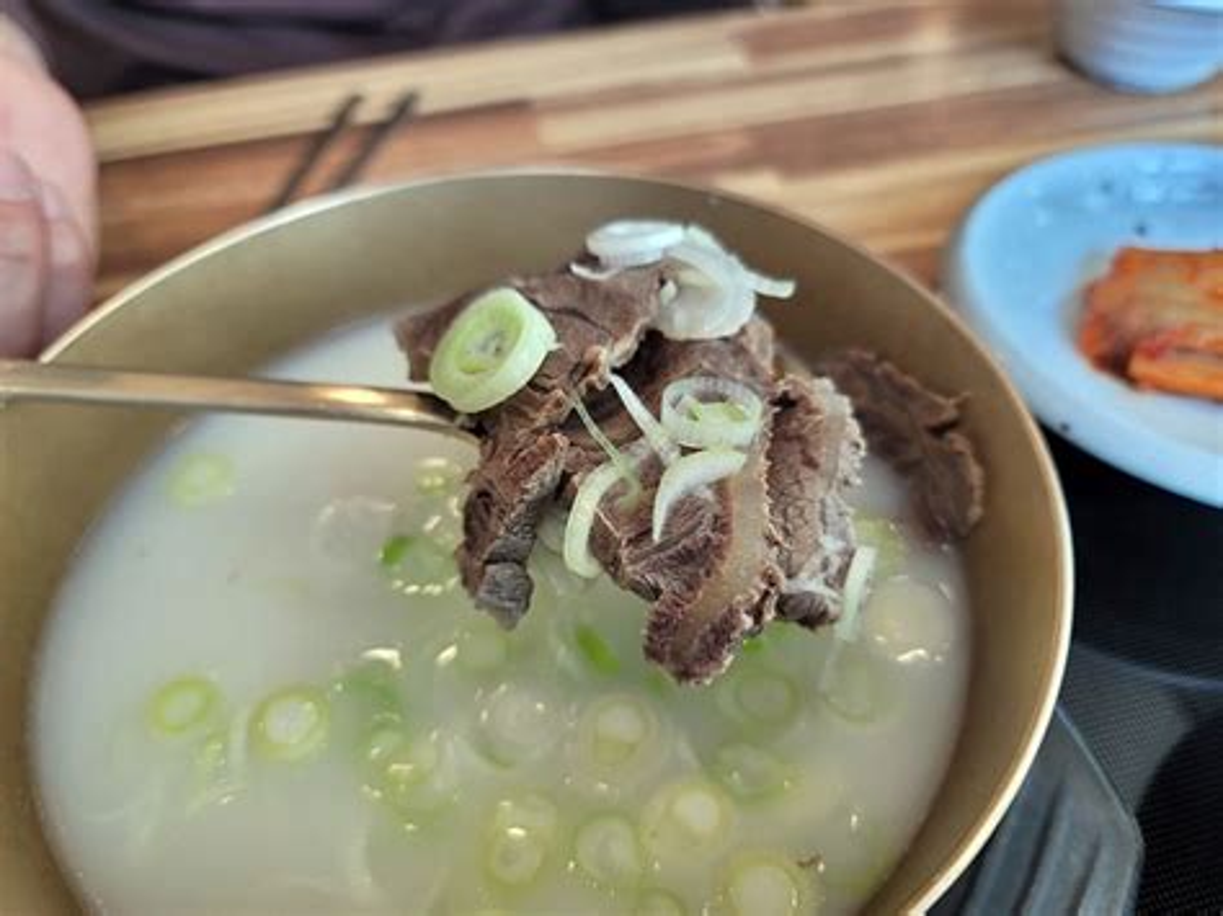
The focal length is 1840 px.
Q: Report the depth value at the sliced green onion at 491,352. Use cm. No need to be exact. Spell it out.
A: Twenty-eight centimetres
Q: Would you mind estimating how wide the sliced green onion at 491,352 is (cm)? No need to be exact. Spell it out.
A: Two centimetres
